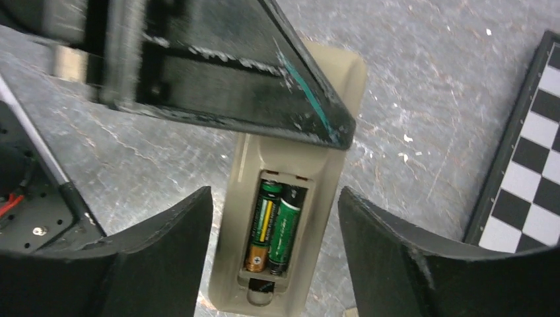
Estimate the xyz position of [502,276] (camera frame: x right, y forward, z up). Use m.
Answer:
(0.033, 0.042, -0.017)

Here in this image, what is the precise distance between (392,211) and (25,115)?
0.473 m

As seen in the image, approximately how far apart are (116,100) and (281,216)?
0.252ft

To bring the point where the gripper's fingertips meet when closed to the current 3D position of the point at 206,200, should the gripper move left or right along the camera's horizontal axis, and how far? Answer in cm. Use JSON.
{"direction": "left", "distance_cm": 3.0}

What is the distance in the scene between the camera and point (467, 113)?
1.185 feet

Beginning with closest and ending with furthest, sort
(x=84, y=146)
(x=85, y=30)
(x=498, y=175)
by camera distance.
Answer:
(x=85, y=30) < (x=498, y=175) < (x=84, y=146)

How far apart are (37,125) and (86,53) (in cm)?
37.4

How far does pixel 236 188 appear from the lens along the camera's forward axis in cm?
12.2

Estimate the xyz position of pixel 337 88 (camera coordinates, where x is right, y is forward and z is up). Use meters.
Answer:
(0.023, 0.113, 0.028)

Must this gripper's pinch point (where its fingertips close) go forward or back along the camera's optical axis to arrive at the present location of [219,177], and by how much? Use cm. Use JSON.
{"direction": "forward", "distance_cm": 19.2}

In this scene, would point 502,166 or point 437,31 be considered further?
point 437,31

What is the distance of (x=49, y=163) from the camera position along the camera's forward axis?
34.5cm

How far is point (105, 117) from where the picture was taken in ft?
1.185

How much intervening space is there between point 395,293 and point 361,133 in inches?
11.83

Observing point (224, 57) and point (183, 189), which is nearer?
point (224, 57)

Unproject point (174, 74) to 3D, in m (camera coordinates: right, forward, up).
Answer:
(-0.036, 0.097, 0.029)

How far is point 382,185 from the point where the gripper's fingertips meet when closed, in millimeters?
228

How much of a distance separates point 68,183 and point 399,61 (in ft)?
1.464

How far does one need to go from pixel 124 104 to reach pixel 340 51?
8.3cm

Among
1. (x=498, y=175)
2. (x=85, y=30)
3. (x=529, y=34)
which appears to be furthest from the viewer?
(x=529, y=34)

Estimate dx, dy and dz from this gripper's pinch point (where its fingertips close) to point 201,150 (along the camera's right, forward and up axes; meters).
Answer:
(-0.093, 0.201, 0.027)

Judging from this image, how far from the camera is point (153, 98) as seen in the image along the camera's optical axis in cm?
9.3

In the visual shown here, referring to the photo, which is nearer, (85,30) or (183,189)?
(85,30)

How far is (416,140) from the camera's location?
0.353 m

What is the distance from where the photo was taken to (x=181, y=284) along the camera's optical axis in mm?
94

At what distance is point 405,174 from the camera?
0.342 m

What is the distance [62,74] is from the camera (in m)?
0.080
